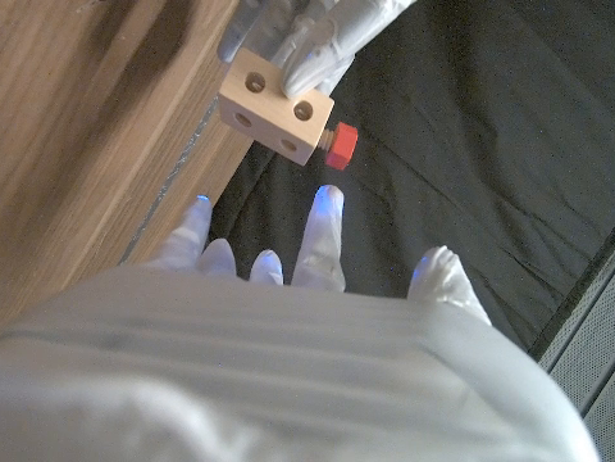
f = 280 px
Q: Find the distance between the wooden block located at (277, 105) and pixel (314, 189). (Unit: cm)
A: Roughly 48.6 cm in a straight line.
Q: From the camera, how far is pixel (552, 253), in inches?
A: That's 27.6 in.
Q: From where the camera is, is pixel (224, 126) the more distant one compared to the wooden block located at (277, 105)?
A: yes
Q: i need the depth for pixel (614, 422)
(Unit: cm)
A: 123.5 cm from the camera.
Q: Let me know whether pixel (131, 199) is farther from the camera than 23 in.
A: no
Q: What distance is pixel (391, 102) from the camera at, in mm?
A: Maybe 656 mm.
